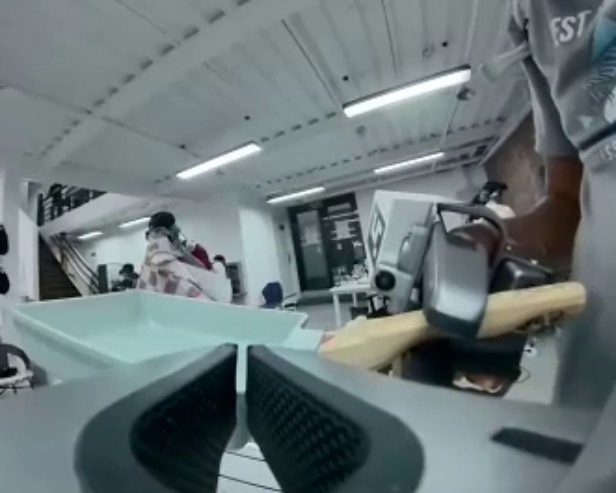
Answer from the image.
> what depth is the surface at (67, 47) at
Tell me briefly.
The surface at (67, 47) sits about 4.0 feet away.
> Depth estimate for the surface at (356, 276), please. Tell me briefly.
Estimated at 15.1 feet.
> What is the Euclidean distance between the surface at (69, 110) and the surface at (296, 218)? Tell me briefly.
Around 13.8 feet, point to point.
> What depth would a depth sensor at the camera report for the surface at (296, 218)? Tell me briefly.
Its depth is about 18.0 feet.
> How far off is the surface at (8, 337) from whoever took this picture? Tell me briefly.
Around 6.2 feet.
